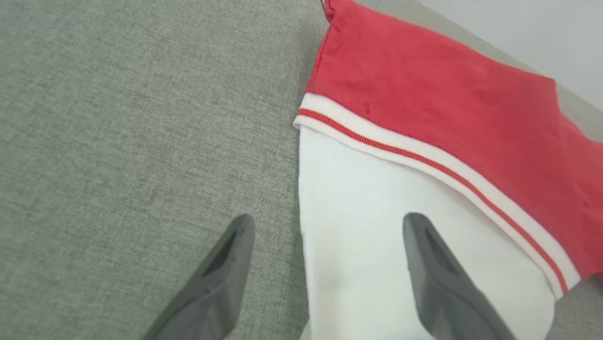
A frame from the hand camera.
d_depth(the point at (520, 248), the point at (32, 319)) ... 0.061 metres
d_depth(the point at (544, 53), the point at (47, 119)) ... 0.451 metres
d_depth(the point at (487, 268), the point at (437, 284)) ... 0.085 metres
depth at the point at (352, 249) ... 0.151 metres
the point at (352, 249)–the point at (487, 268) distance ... 0.068 metres
